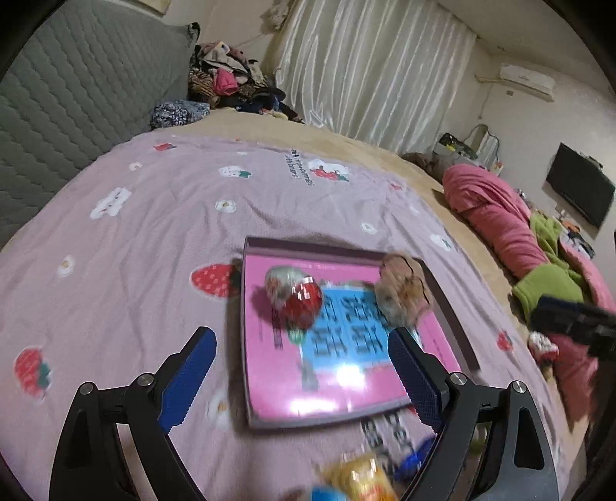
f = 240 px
What's the distance to the spot at pixel x=367, y=118 from the camera position? 2.188 m.
What's the distance to the spot at pixel x=368, y=261 from the camera position? 0.372 m.
What's the distance to the spot at pixel x=292, y=140 from the camera position? 0.901 m.
What's the distance to the spot at pixel x=317, y=269 from the camera position? 0.338 m.
What's the distance to the spot at pixel x=471, y=195 from the camera position? 0.727 m.
